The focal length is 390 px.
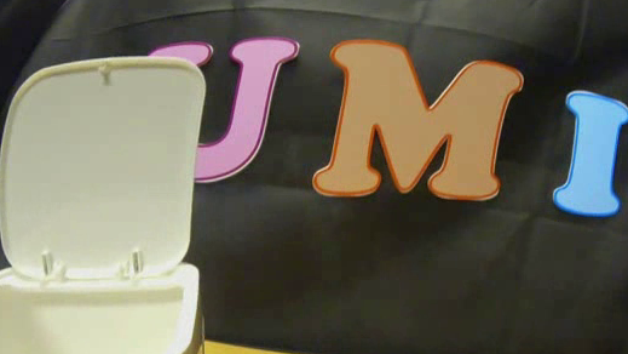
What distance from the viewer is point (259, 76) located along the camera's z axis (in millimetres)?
682

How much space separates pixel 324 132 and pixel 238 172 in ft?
0.557

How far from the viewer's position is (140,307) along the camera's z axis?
0.310 meters

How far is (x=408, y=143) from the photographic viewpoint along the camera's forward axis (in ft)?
2.103

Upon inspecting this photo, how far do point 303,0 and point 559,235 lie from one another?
71.5 centimetres

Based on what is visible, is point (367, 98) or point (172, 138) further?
point (367, 98)

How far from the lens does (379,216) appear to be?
0.654 metres

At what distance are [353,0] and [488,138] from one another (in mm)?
397

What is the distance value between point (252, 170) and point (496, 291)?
1.695 ft

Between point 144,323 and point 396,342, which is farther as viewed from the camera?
point 396,342

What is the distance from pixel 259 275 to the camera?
69.0 centimetres

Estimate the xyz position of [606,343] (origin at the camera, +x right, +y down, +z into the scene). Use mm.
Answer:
(611, 386, 560)

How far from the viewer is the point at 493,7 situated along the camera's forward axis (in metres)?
0.621

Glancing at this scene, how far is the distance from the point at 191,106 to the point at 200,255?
465 millimetres

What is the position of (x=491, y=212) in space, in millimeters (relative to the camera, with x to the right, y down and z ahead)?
(310, 65, 618)

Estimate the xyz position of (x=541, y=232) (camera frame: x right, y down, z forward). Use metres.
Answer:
(0.409, 0.102, 0.599)

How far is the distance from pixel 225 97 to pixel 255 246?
0.314m

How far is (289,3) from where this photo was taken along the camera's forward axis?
2.249 feet

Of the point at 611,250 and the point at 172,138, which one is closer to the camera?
the point at 172,138

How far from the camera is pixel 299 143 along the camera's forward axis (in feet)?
2.209

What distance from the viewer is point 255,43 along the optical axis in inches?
26.93
